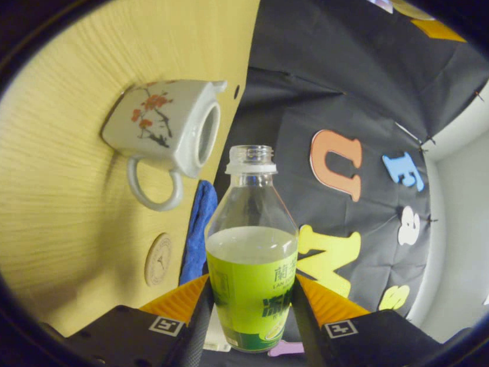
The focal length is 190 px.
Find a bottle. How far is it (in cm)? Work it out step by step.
Pixel: (251, 232)
Edge pixels: (206, 248), (297, 248)
Span in pixels = 297 - 206 = 91 px
Actual span ≈ 5.2 cm
Depth = focal length * actual span / span in pixels = 190 * 5.2 / 91 = 10.9 cm
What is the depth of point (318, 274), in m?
0.674
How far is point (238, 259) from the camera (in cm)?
9.4
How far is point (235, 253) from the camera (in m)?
0.095
